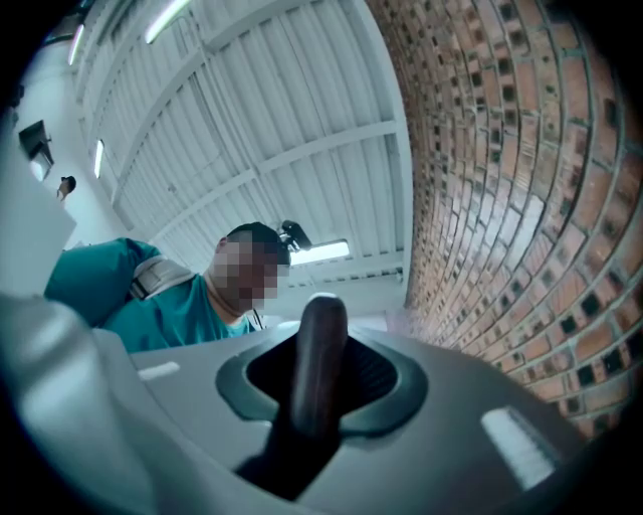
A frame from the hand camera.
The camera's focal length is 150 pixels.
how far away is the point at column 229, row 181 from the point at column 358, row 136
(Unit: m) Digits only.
1.46

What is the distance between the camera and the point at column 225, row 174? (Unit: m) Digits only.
1.55

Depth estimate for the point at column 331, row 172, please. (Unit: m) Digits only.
1.47

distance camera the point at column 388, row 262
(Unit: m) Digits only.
2.06

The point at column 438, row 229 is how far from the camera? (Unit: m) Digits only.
0.77

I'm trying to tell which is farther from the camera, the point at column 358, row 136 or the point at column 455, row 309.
point at column 358, row 136

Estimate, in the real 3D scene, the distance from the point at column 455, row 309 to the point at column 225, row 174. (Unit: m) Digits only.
2.47

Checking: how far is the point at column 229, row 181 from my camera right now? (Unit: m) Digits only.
1.51

